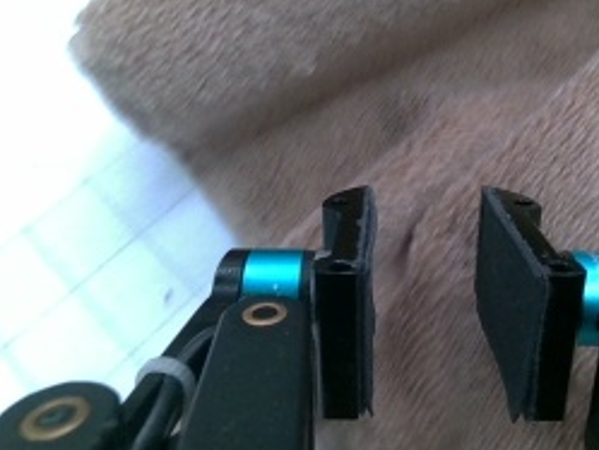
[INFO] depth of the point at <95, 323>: 13cm
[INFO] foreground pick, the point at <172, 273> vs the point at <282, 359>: the point at <282, 359>
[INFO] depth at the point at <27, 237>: 14cm
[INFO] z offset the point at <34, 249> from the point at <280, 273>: 6cm
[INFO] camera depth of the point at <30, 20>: 18cm
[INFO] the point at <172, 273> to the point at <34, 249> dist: 4cm
